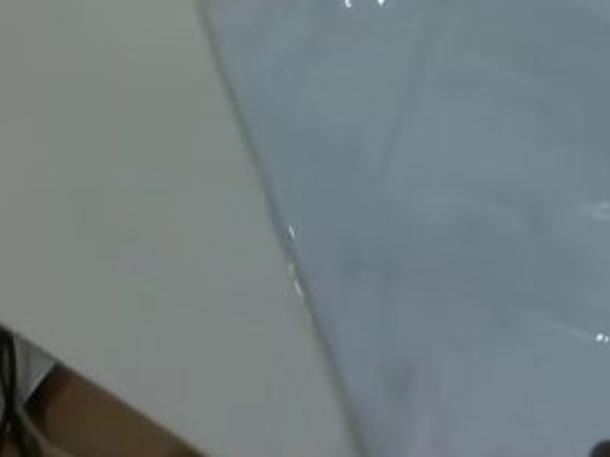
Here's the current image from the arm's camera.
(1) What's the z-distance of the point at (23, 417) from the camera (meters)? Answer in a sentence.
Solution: Seen from the camera, the point at (23, 417) lies at a depth of 1.595 m.
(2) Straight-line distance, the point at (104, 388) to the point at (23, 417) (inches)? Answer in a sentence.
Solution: The vector from the point at (104, 388) to the point at (23, 417) has a length of 38.8 in.
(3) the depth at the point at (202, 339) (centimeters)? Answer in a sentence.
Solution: Relative to the camera, the point at (202, 339) sits at a depth of 64.6 cm.
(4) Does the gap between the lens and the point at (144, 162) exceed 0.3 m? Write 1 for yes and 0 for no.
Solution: 1
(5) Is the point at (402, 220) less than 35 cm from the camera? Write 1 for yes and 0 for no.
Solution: 0
